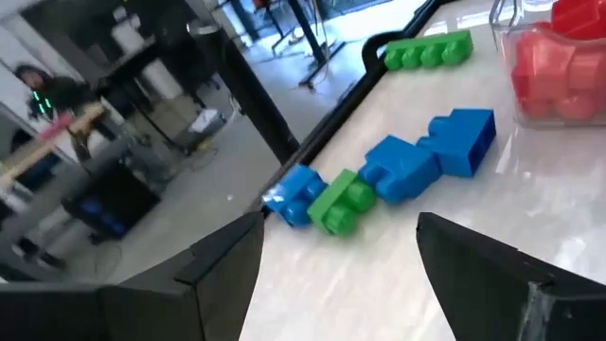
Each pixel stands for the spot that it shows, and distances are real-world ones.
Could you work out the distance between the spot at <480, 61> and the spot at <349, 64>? 8 ft.
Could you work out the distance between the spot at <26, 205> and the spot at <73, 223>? 1 ft.
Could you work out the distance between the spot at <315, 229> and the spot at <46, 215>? 9 ft.
